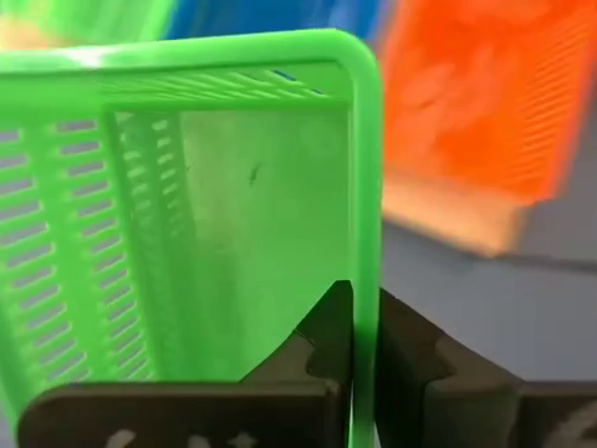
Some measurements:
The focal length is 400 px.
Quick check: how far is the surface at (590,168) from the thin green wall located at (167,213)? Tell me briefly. Around 33.6 cm.
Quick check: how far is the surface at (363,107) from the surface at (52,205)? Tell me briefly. Around 13.2 cm.
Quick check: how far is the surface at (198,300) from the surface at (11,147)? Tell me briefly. Around 9.6 cm.
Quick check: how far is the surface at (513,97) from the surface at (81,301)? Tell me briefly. Around 29.4 cm.
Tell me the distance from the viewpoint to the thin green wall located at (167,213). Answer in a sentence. I'd say 18.6 cm.
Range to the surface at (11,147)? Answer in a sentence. Its depth is about 13.8 cm.
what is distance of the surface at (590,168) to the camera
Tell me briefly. Roughly 32.3 cm.
